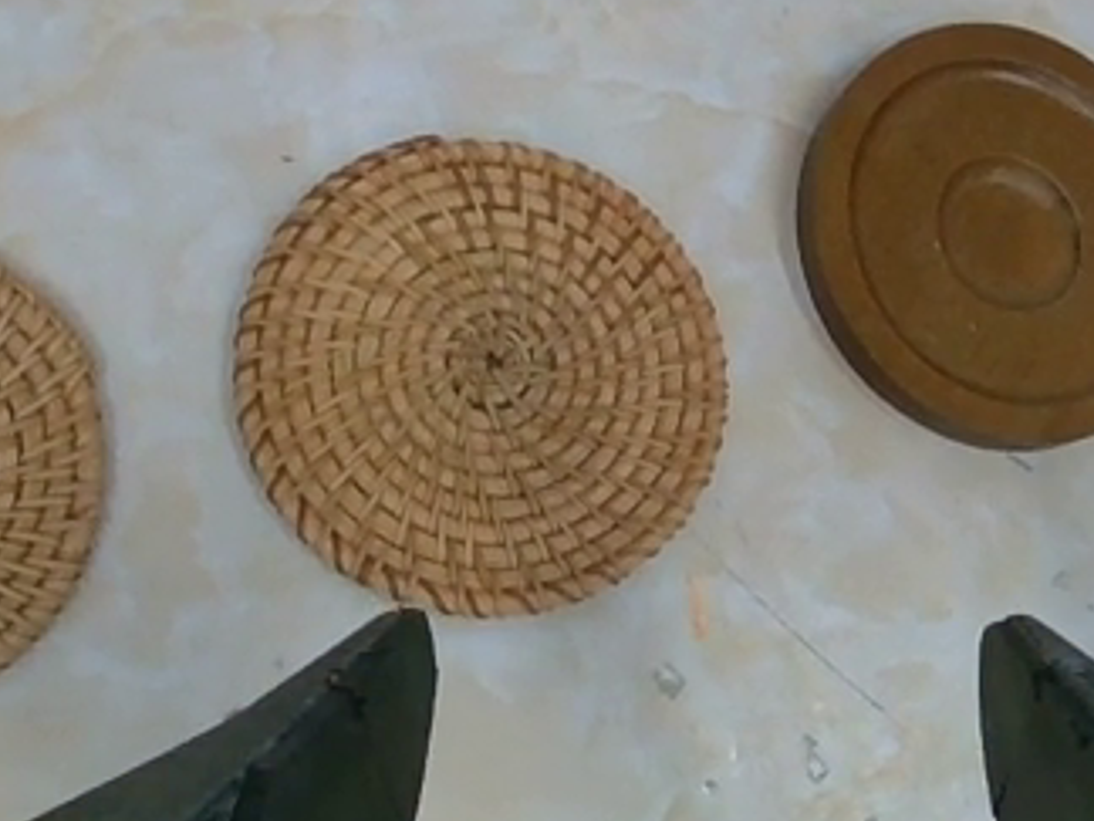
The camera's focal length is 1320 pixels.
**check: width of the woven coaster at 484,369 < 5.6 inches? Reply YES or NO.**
YES

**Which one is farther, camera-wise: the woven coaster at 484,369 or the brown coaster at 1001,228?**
The brown coaster, I'd say.

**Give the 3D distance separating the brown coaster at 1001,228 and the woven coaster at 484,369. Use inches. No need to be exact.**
5 inches or so.

